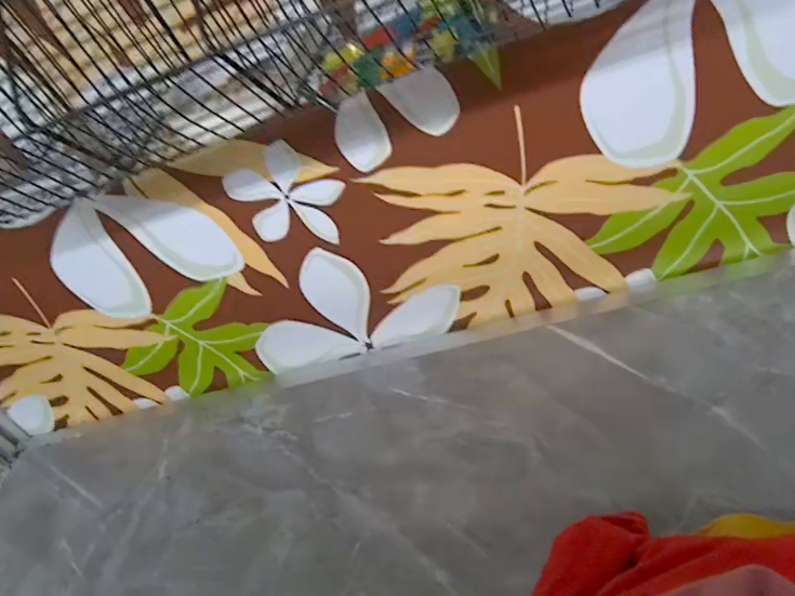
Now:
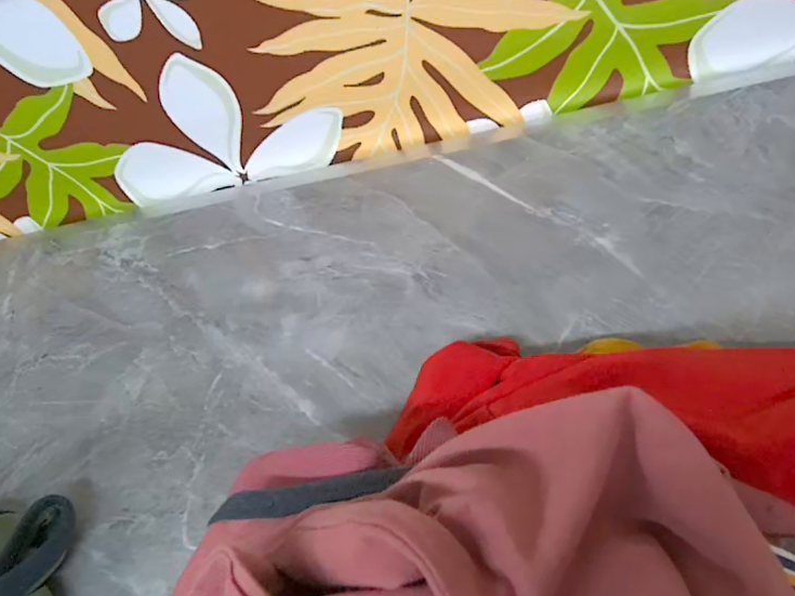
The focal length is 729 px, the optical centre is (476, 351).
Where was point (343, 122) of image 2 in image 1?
[461, 296]
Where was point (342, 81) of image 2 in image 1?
[461, 262]
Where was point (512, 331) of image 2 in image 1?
[637, 503]
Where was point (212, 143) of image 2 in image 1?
[343, 318]
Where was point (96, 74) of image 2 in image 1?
[247, 268]
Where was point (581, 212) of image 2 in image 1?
[695, 381]
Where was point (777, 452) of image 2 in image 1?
out of view
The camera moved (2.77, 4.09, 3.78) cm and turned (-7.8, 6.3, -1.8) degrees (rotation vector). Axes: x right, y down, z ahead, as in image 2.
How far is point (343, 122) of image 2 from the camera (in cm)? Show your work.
In image 1: (461, 296)
Lens distortion: small, but non-square pixels can throw off triangulation
Depth ≈ 60.4 cm
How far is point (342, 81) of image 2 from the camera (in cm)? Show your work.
In image 1: (461, 262)
Lens distortion: small, but non-square pixels can throw off triangulation
Depth ≈ 57.5 cm
